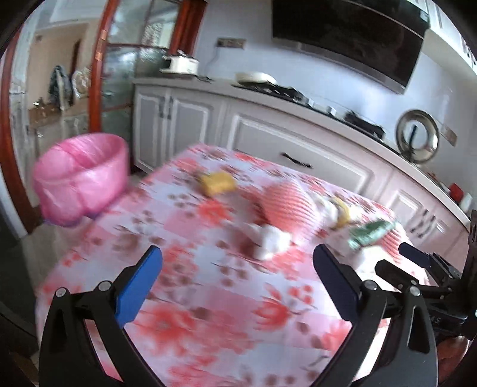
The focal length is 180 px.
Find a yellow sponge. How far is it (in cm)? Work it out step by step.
Pixel: (218, 183)
Opposite edges: (200, 187), (232, 176)
Size in the image = sqrt((232 - 200)^2 + (187 - 176)^2) = 34 px
Real size ≈ 7.0 cm
Depth = focal length * real size / size in the image = 180 * 7.0 / 34 = 37.1 cm
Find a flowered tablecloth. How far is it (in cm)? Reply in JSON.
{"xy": [209, 313], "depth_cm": 18.3}
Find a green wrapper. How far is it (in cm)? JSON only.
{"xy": [371, 234], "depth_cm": 25.5}
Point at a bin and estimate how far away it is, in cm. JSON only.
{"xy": [80, 176], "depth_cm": 21.2}
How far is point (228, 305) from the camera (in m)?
0.196
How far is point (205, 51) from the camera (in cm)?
116.4
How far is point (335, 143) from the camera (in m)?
0.580
